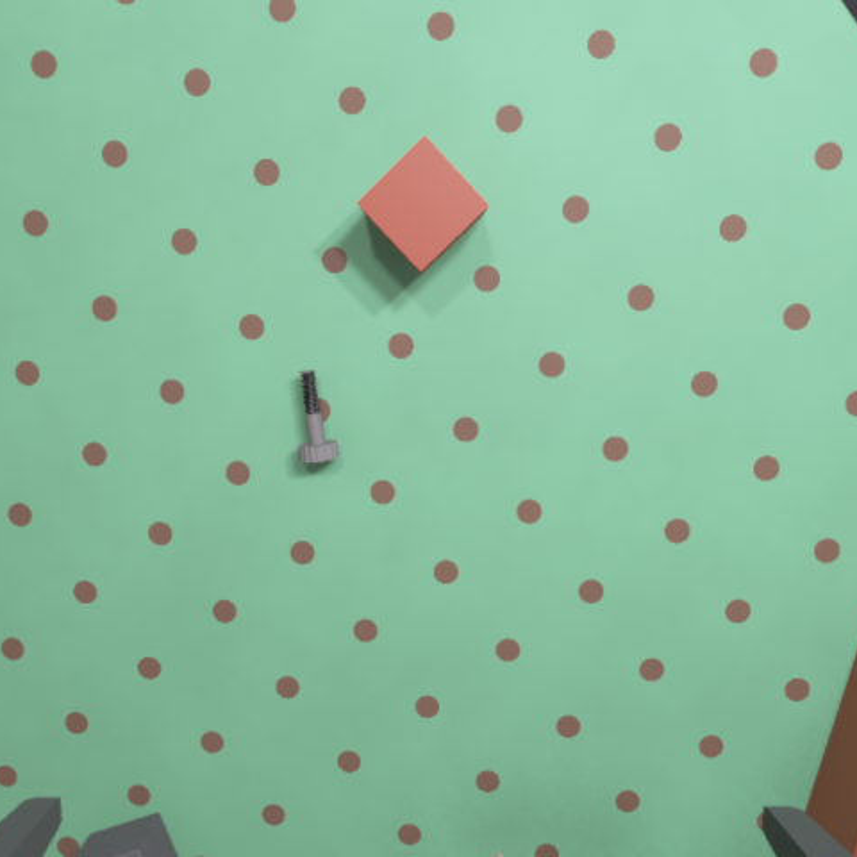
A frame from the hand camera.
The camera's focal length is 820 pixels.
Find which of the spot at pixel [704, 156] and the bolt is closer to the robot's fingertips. bolt
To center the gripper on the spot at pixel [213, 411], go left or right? left
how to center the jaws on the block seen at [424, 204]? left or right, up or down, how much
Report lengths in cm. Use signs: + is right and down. (0.6, -10.2)
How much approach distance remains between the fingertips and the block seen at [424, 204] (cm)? 25.9
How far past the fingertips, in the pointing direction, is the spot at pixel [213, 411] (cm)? 30.0
